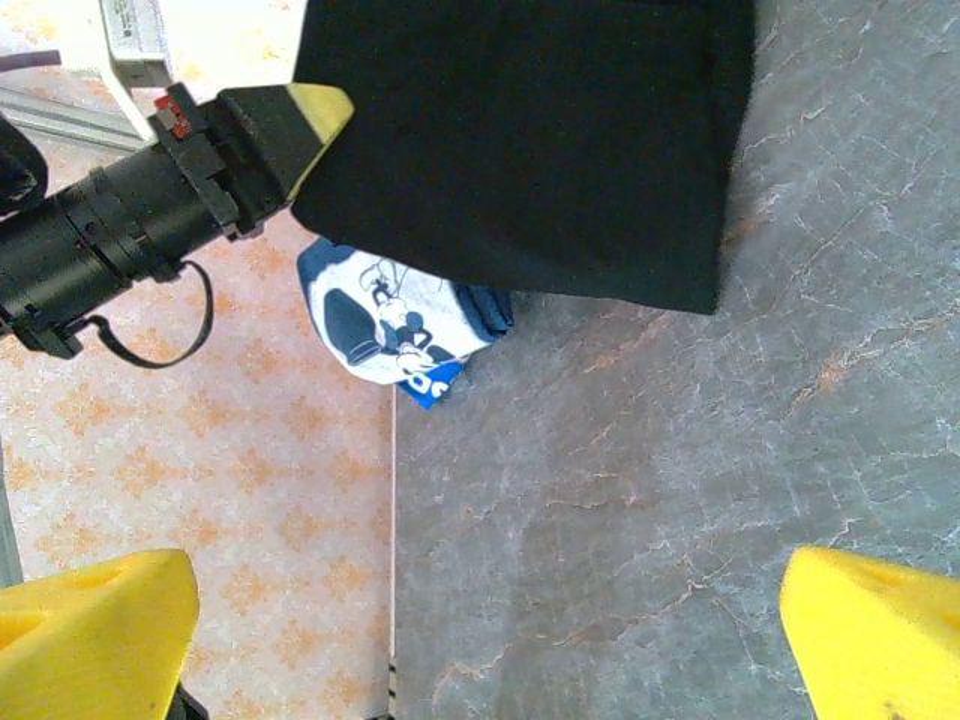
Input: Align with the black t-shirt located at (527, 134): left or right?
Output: To reach the black t-shirt located at (527, 134), the hand has to go right.
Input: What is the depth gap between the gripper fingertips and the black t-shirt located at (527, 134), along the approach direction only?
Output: Depth-wise, along the approach, the black t-shirt located at (527, 134) lies in front of the fingers by 30cm.
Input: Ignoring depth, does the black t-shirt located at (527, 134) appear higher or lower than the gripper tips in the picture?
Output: The black t-shirt located at (527, 134) is higher in the picture.
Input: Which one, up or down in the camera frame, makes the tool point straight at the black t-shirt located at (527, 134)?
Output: Pointing the TCP at the black t-shirt located at (527, 134) means moving it in the image up.
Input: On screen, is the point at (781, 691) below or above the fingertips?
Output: In the image, the point at (781, 691) is below the fingertips.
